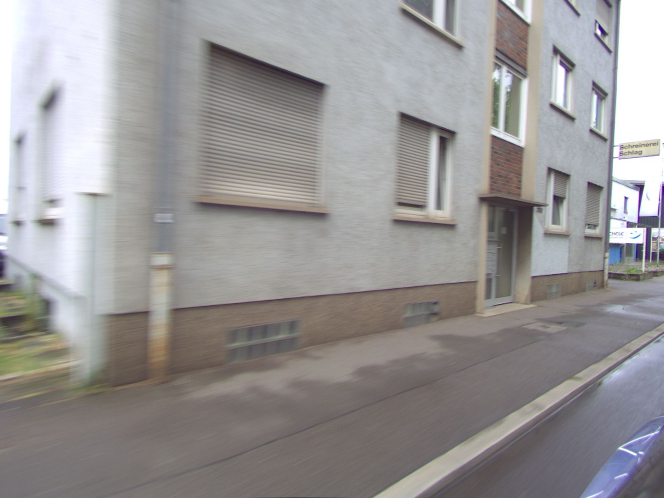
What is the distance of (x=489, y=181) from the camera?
325 inches

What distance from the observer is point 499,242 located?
9.86m

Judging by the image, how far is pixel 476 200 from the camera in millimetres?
8120

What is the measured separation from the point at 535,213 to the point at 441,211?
358 cm

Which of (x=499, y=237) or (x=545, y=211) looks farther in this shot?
(x=545, y=211)

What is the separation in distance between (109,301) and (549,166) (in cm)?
1042

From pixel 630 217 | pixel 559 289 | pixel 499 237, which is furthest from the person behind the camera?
pixel 630 217

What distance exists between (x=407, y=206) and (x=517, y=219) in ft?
14.1

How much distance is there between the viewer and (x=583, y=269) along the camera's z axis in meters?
12.8

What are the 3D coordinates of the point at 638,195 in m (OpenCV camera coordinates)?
(20.94, -3.56, 29.92)

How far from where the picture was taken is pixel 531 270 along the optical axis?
32.5ft

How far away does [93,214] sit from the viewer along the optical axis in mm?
3501

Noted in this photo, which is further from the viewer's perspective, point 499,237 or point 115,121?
point 499,237

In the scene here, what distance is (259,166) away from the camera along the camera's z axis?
471cm

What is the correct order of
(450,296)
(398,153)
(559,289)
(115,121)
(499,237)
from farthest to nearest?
(559,289), (499,237), (450,296), (398,153), (115,121)

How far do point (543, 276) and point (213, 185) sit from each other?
9.26m

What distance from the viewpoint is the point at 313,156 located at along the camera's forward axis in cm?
527

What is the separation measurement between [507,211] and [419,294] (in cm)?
458

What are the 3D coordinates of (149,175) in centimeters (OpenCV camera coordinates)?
(-172, -67, 375)

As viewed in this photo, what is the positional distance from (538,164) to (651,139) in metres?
6.60

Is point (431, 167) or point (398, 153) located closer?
point (398, 153)

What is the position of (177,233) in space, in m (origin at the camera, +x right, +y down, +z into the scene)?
(-1.53, -0.15, 3.98)

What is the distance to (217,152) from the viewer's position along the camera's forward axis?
4326 mm
